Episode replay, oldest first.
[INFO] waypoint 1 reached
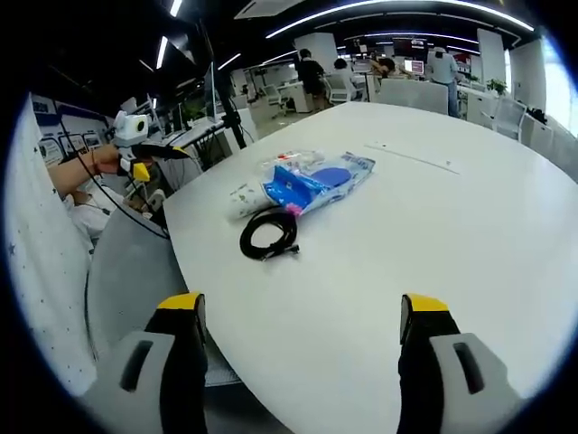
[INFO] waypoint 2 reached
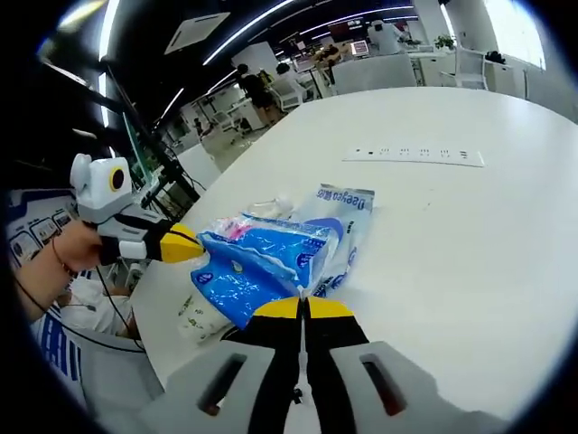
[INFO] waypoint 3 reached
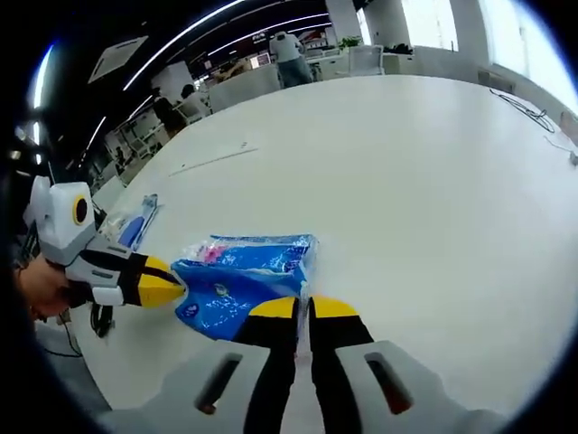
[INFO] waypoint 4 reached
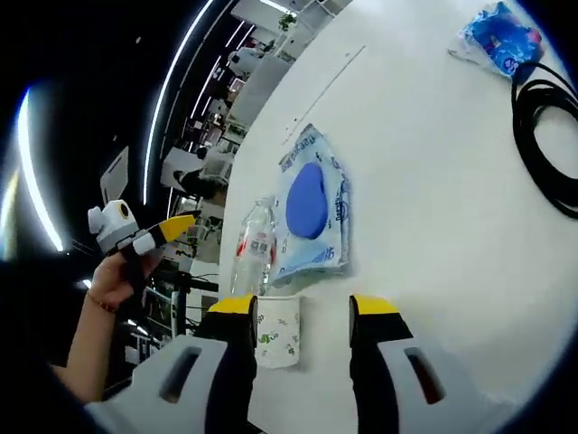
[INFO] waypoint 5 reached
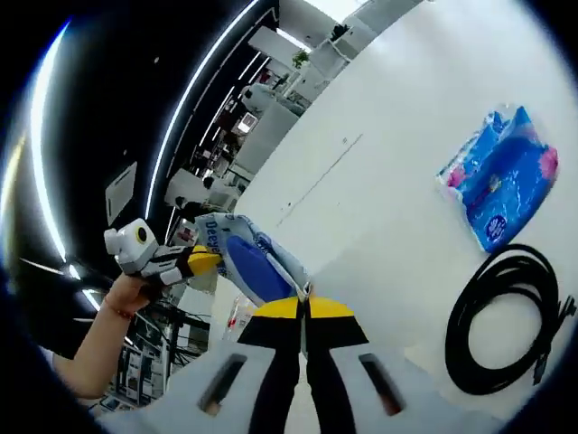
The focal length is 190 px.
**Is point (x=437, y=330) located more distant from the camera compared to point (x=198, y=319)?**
No.

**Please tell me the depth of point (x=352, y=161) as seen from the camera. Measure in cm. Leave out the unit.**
33

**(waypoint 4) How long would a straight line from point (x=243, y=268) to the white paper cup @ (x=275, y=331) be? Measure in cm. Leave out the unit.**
12

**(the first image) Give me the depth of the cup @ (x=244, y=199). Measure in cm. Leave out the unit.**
36

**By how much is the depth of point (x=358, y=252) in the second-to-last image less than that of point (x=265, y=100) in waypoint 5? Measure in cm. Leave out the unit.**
218

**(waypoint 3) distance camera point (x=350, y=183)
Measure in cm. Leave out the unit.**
22

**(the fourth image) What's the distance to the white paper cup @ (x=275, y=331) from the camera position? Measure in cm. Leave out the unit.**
16

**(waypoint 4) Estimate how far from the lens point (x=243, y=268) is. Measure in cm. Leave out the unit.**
26

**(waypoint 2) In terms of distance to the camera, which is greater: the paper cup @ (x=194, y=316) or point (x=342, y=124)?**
point (x=342, y=124)

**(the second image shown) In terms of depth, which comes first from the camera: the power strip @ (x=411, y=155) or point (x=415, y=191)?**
point (x=415, y=191)

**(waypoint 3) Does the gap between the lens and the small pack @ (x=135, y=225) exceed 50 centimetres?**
No.

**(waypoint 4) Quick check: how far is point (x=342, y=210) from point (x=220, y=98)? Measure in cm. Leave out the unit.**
345

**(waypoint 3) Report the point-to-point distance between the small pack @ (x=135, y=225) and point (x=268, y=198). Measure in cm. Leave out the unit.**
32

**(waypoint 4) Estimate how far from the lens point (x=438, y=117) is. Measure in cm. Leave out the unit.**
12

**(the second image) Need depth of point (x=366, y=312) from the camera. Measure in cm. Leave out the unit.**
17

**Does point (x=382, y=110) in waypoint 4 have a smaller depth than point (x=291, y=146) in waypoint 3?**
Yes.

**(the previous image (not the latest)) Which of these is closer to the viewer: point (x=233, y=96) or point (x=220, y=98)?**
point (x=233, y=96)

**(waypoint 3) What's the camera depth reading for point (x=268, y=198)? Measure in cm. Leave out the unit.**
24

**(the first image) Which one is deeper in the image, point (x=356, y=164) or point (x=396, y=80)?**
point (x=396, y=80)

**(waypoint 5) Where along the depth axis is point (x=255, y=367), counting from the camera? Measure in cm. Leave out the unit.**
4

